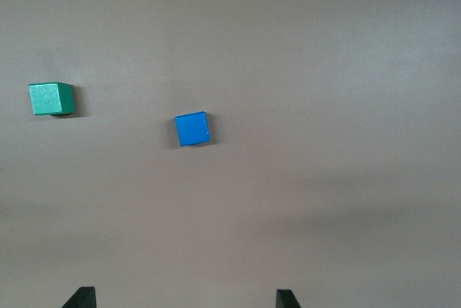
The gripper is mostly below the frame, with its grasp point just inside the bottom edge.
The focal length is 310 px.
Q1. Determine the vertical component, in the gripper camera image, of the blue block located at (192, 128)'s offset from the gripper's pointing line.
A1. Up by 11.1 cm.

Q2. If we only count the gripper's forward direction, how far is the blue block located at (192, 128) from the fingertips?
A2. 35.9 cm.

